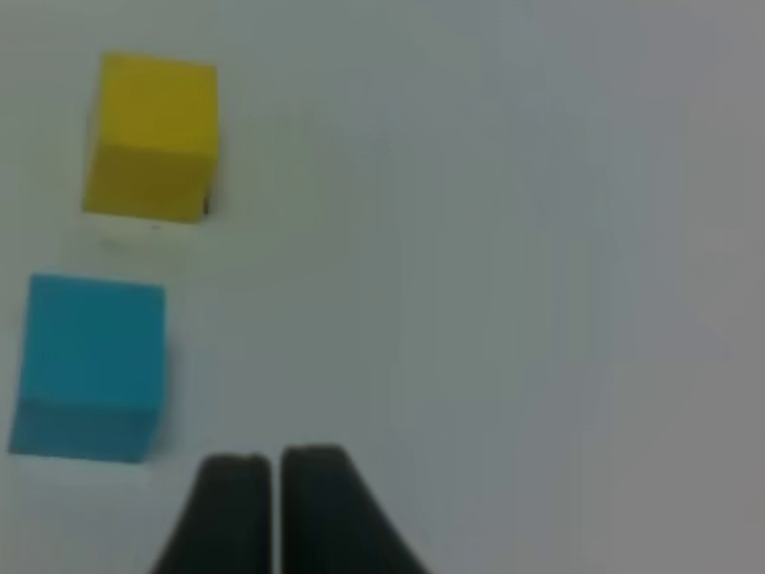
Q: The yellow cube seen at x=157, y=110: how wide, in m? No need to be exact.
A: about 0.04 meters
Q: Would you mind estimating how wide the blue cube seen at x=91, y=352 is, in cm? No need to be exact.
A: about 4 centimeters
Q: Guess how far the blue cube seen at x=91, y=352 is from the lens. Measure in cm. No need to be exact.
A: about 36 centimeters
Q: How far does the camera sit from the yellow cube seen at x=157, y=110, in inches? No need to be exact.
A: about 16 inches
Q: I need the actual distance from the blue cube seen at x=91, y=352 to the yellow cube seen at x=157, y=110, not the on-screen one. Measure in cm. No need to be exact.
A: about 9 centimeters
